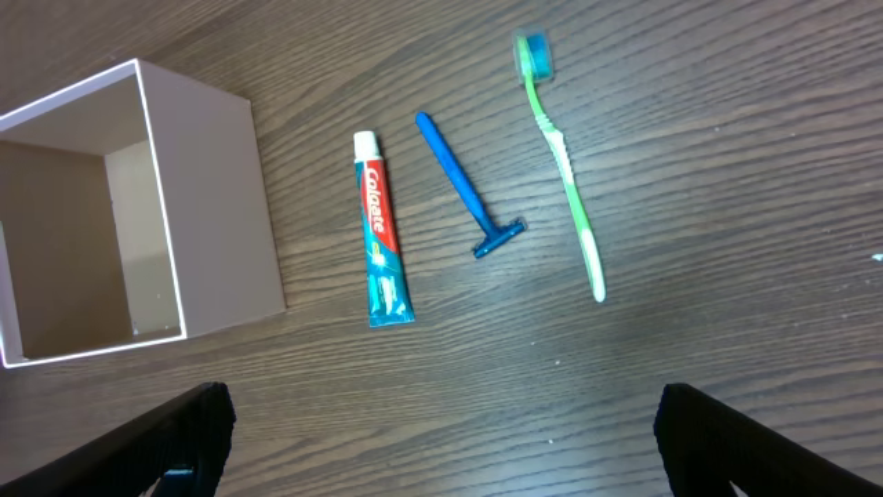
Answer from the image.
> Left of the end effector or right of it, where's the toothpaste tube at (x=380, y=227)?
Left
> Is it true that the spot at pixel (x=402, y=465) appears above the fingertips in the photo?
No
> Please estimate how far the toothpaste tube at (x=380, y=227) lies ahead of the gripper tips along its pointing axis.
23.7 centimeters
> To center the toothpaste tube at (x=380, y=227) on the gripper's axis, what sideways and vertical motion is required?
Left 4.4 centimeters, down 5.4 centimeters
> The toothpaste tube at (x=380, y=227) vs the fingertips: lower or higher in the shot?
Higher
